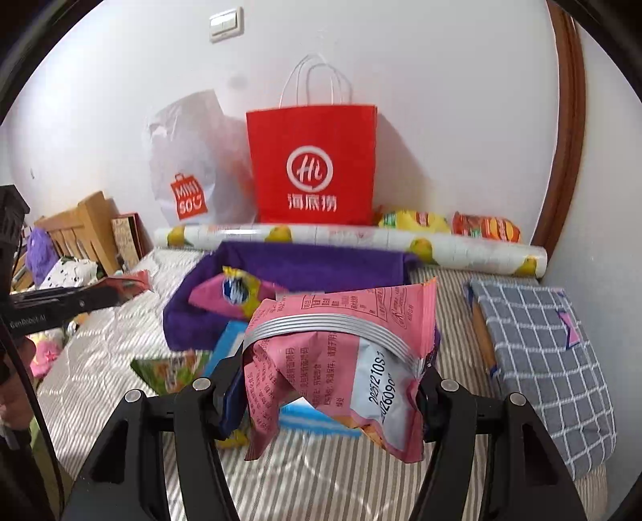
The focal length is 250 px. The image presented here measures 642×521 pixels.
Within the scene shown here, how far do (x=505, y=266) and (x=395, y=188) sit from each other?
0.940 feet

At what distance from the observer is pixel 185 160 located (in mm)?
387

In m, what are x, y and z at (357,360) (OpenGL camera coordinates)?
(0.010, -0.028, -0.076)

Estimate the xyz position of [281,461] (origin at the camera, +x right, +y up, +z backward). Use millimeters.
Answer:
(-42, -179, -181)

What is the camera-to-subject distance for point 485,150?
41.0 cm

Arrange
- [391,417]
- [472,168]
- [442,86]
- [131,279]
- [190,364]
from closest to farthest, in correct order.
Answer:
[391,417]
[131,279]
[190,364]
[442,86]
[472,168]

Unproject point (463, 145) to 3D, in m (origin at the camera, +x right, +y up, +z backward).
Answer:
(0.294, 0.272, -0.417)

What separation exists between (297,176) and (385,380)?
1.344ft

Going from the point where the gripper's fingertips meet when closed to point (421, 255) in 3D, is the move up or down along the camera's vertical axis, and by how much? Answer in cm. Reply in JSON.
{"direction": "up", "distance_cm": 6.6}

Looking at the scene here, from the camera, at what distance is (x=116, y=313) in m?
0.331

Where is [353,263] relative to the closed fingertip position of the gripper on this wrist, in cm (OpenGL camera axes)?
(4.5, 5.1, -28.4)

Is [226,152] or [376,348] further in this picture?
[226,152]

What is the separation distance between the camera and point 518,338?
24.1 centimetres

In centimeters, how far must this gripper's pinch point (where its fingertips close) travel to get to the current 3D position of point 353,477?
15.8

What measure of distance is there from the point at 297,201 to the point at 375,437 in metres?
0.432

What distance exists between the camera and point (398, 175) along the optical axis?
19.41 inches

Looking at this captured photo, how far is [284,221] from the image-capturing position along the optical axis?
48.4 centimetres

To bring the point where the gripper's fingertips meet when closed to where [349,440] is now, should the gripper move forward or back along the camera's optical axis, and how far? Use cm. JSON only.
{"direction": "forward", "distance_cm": 7.1}

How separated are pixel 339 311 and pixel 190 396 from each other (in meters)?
0.059

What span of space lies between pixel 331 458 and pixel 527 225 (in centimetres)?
66.6

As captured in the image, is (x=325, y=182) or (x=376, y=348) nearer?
(x=376, y=348)

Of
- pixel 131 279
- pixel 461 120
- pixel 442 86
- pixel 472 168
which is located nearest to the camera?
pixel 131 279

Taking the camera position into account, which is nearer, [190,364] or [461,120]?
[190,364]

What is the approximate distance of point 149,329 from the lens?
1.018 ft

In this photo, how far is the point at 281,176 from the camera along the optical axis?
42.6 cm

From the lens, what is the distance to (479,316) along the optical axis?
11.95 inches

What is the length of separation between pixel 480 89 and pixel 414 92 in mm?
152
